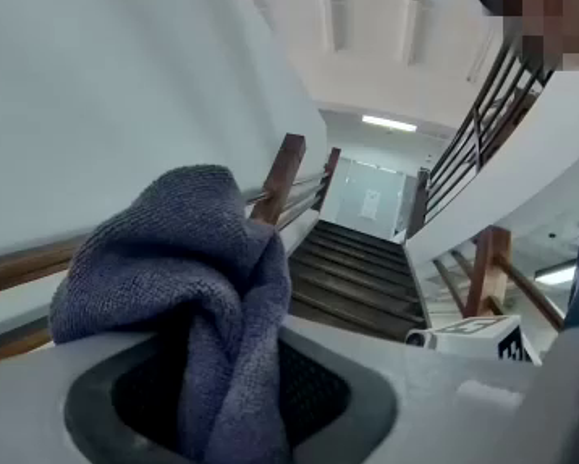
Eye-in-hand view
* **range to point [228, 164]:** 1081 mm
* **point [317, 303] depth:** 1757 mm
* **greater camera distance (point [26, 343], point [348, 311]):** Point [348, 311]
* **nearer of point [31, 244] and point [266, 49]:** Point [31, 244]
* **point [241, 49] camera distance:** 860 mm
